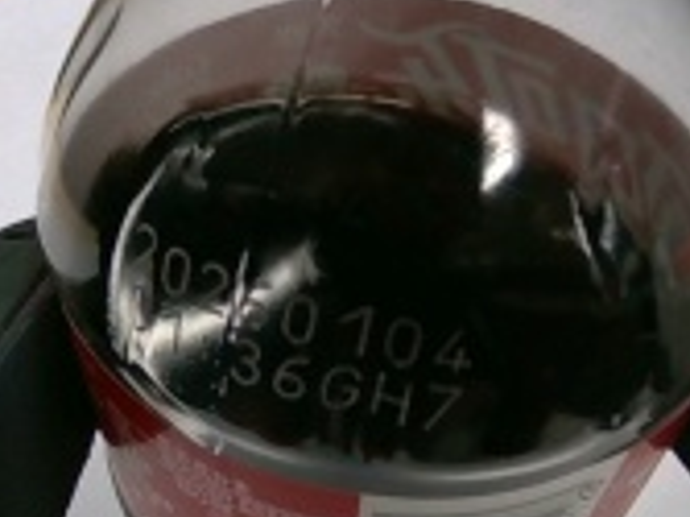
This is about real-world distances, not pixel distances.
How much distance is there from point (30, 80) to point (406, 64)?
261 millimetres

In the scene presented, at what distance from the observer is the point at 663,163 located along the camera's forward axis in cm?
7.2

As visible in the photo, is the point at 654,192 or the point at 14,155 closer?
the point at 654,192

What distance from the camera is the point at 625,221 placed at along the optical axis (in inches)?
2.79

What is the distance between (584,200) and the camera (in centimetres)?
7.0

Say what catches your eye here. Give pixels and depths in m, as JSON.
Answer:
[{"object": "bottle", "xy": [406, 283], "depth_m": 0.068}]

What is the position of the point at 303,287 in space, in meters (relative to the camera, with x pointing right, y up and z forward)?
(-0.003, -0.002, 0.069)

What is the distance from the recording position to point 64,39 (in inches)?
12.54

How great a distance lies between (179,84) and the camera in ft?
0.237

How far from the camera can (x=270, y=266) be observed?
69 millimetres

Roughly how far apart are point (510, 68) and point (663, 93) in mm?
13

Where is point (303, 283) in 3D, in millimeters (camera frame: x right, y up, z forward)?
(-3, -2, 69)

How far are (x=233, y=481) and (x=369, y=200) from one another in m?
0.026

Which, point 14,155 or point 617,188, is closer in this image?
point 617,188

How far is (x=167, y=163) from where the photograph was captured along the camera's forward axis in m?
0.072

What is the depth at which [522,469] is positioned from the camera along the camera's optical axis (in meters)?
0.070
